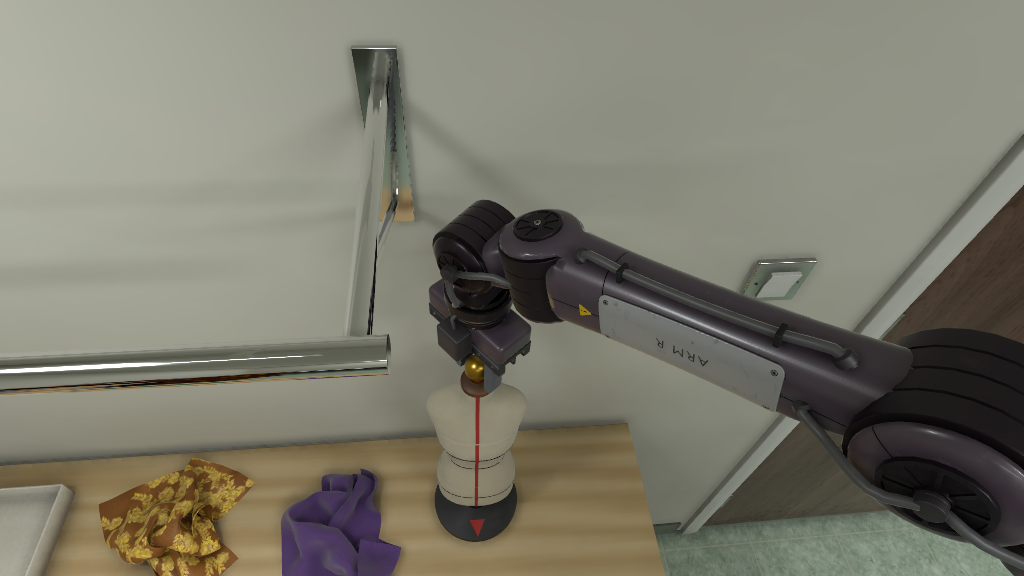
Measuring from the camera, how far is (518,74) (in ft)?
1.784

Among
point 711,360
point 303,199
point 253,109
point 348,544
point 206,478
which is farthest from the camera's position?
point 206,478

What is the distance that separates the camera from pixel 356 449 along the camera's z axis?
1.061 meters

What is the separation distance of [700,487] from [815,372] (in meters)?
1.284

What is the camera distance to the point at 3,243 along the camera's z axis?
640mm

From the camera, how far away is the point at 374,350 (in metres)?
0.338

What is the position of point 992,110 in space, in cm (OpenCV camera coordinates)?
(52.7, -19.5, 63.2)

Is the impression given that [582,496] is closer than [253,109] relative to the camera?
No

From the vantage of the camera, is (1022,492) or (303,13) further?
(303,13)

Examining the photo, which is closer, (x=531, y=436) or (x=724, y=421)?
(x=531, y=436)

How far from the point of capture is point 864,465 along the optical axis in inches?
12.42

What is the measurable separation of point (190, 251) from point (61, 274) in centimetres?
16.1

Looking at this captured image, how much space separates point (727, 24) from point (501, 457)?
0.612 metres

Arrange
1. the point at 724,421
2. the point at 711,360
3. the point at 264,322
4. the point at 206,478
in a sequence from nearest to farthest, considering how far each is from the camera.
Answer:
the point at 711,360, the point at 264,322, the point at 206,478, the point at 724,421

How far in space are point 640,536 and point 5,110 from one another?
3.320 feet

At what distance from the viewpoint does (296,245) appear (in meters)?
0.686

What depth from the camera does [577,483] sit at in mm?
1042

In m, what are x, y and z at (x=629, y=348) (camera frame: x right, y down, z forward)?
(0.191, 0.098, 0.935)

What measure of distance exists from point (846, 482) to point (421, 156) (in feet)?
5.093

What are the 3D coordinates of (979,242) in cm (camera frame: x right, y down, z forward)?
(66.1, -6.4, 81.4)

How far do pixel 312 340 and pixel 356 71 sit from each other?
0.290 meters

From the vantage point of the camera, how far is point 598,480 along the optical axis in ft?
3.436

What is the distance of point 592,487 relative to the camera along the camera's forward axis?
103.8 cm
